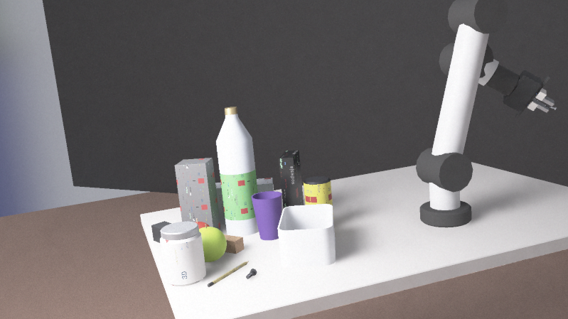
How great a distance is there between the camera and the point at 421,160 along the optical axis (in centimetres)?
134.8

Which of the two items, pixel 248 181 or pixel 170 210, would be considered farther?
pixel 170 210

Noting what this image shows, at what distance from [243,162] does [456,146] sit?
49.4cm

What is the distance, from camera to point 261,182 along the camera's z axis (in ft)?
4.865

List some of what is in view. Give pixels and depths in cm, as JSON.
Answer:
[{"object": "bottle", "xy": [237, 175], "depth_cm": 135.0}, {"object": "box", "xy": [291, 178], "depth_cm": 139.1}, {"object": "pencil", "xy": [227, 274], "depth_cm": 114.3}]

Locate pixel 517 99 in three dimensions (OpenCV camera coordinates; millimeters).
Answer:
(579, -148, 1406)

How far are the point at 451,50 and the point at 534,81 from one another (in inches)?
8.23

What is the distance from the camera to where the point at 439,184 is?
4.243 ft

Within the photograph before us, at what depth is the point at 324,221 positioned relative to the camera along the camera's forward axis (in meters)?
1.315

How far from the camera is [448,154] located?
128.8cm

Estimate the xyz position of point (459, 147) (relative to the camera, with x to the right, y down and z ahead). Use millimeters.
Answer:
(403, -28, 1301)

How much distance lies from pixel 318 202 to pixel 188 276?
380 mm

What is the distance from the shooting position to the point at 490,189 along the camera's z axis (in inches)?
62.16

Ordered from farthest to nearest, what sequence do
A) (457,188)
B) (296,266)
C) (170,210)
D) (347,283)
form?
(170,210)
(457,188)
(296,266)
(347,283)

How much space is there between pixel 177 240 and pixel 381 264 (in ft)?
1.334

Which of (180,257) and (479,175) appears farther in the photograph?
(479,175)

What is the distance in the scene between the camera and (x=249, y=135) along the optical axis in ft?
4.482

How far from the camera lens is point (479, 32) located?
126.9 centimetres
